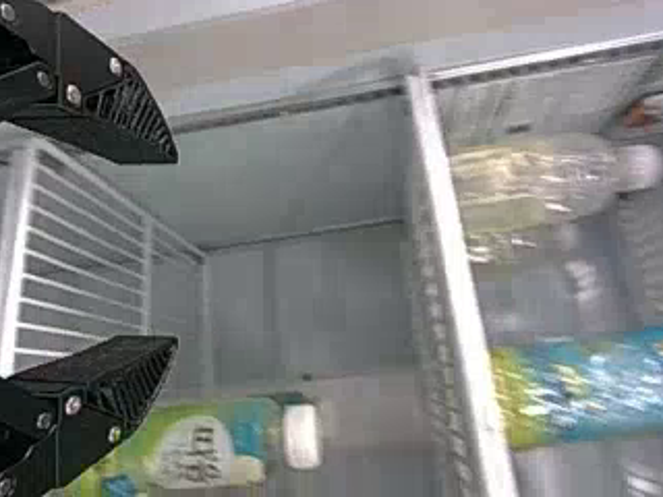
range to the spot at (245, 384) (inches): 23
further back: the spot at (373, 384) or the spot at (436, 158): spot at (373, 384)
the spot at (245, 384) ↔ the spot at (442, 396) distance (inches): 11
the spot at (651, 170) depth estimate (inches): 12
range to the spot at (442, 396) (inches): 16
